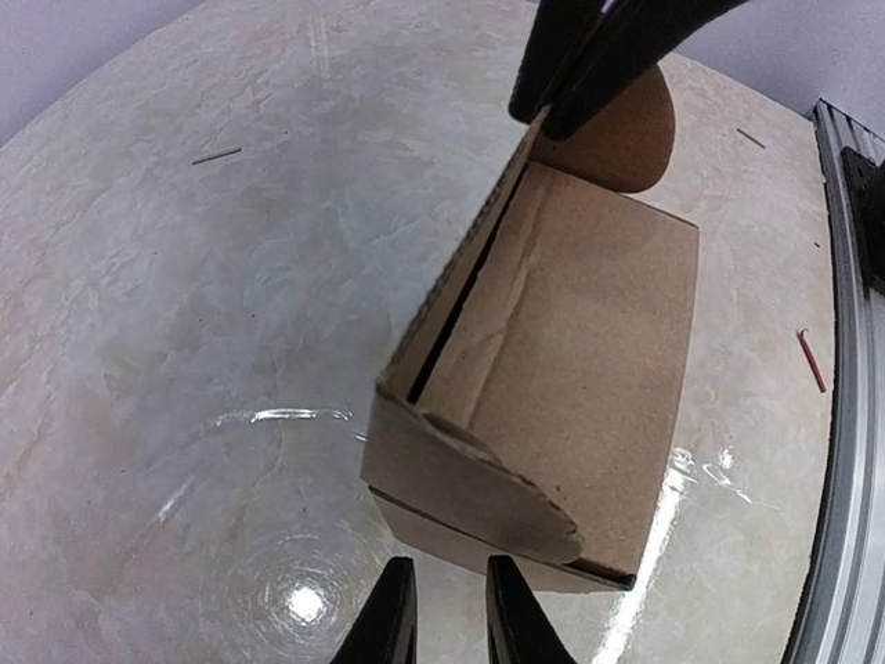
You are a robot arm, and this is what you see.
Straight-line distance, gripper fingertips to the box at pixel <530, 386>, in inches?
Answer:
approximately 1.7 in
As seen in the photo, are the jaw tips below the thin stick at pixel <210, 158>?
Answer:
yes
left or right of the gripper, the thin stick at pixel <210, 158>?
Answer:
left
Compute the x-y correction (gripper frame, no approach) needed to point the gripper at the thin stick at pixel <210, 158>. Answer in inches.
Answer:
left: 6.3 in, up: 2.5 in
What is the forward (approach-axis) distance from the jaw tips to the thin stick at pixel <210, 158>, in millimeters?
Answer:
approximately 257 mm
